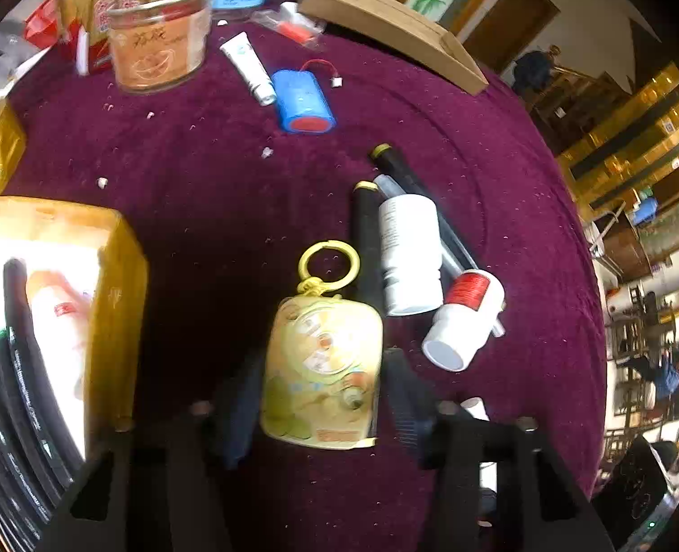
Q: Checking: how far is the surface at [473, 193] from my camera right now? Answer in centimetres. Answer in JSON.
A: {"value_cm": 23.0}
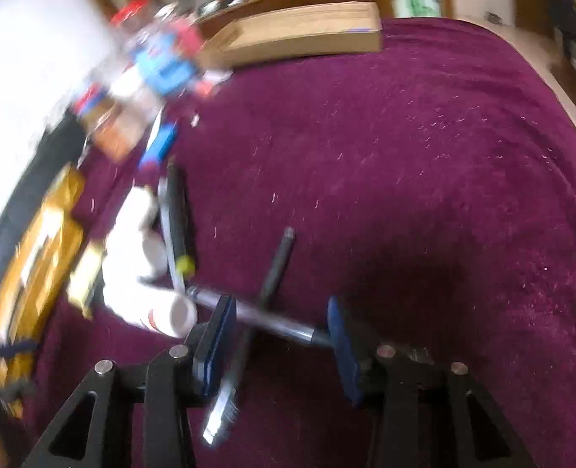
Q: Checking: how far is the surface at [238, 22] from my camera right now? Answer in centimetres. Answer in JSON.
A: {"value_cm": 42.4}
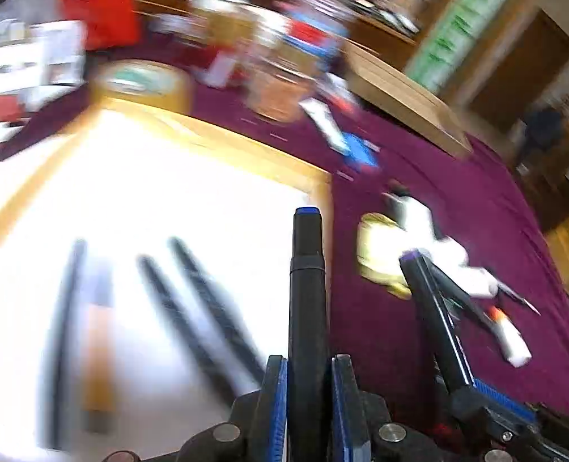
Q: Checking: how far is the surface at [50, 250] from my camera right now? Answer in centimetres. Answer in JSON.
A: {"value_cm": 21.1}
